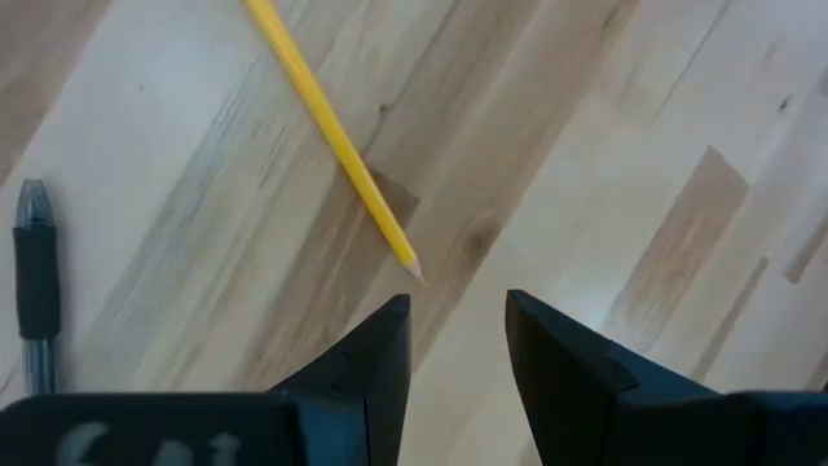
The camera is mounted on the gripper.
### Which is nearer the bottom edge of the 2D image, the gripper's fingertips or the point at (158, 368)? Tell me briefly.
The point at (158, 368) is nearer the bottom of the 2D image than the gripper's fingertips.

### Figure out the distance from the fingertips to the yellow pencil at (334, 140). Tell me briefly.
Distance from the fingertips to the yellow pencil at (334, 140): 9.5cm.

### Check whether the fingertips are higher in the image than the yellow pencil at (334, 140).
No.

